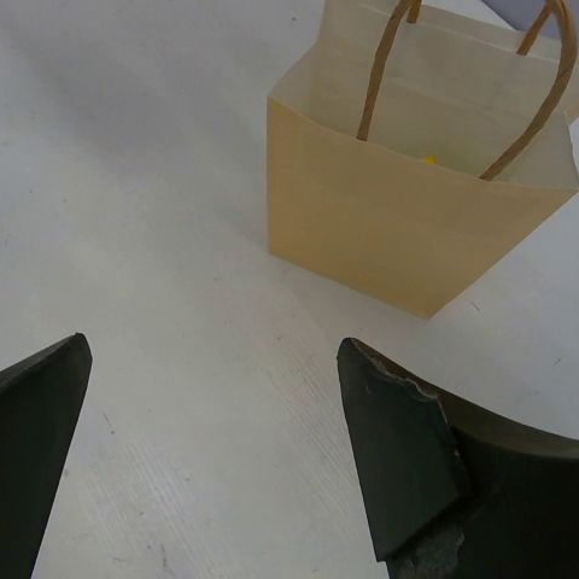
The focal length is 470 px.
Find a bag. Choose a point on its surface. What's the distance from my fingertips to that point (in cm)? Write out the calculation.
Where the fingertips would meet: pixel (213, 349), depth ≈ 14.9 cm
Bag: pixel (405, 229), depth ≈ 27.9 cm
Forward = object depth − fingertip depth = 27.9 − 14.9 = 13.0 cm
Right of the fingertips ≈ 10.8 cm
Down from the fingertips ≈ -5.6 cm
Straight-line distance = √(forward² + right² + down²) = √(13.0² + 10.8² + (-5.6)²) = 17.8 cm
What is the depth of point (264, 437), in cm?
37.8
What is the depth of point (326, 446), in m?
0.372
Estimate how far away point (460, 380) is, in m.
0.380
